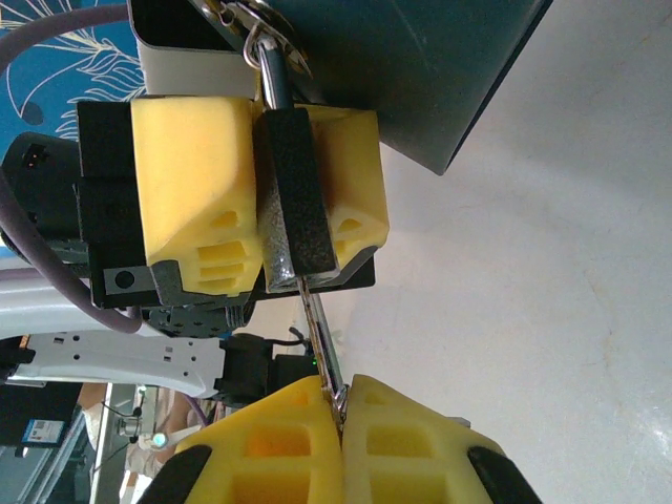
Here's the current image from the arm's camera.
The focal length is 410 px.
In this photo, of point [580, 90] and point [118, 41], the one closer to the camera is point [580, 90].
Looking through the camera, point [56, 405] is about 91cm away.
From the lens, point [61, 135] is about 67cm away.
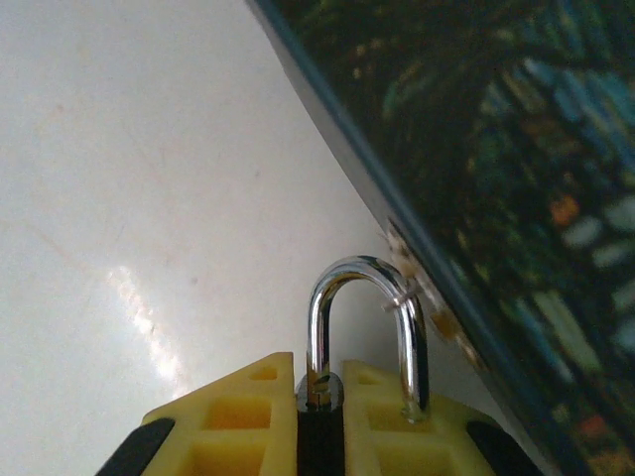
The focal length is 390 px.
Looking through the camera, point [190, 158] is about 13cm away.
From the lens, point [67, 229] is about 13cm away.
